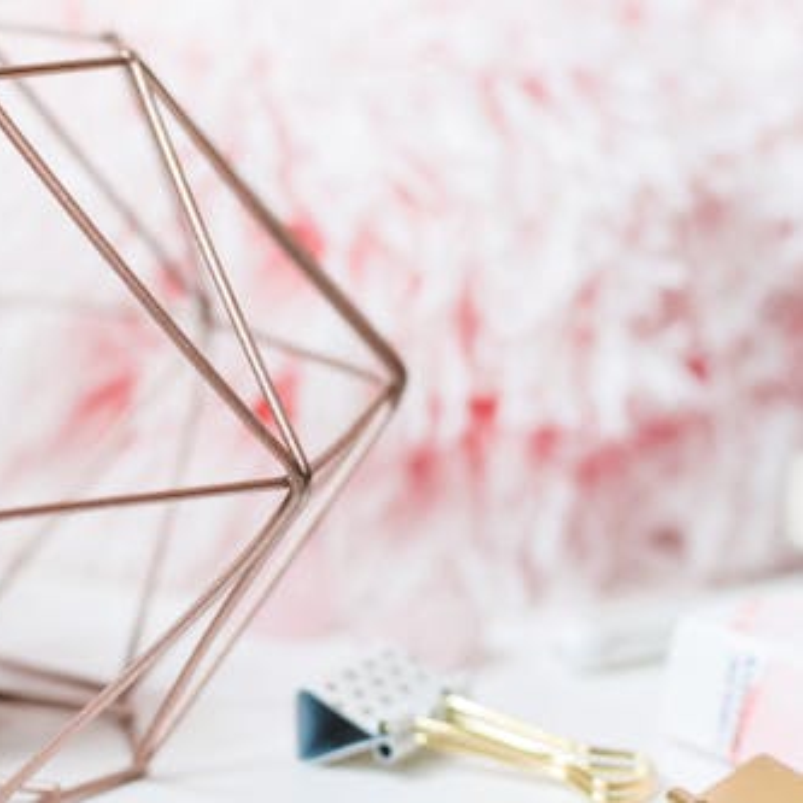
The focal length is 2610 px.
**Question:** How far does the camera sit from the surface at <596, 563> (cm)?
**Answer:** 49.6

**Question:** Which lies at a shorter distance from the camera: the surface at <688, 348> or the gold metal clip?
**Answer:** gold metal clip

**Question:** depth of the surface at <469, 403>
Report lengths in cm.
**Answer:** 47.8

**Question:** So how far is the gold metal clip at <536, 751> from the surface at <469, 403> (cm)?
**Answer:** 8.9

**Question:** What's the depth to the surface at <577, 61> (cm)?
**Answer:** 47.5

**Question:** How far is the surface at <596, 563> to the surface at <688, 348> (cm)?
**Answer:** 4.4

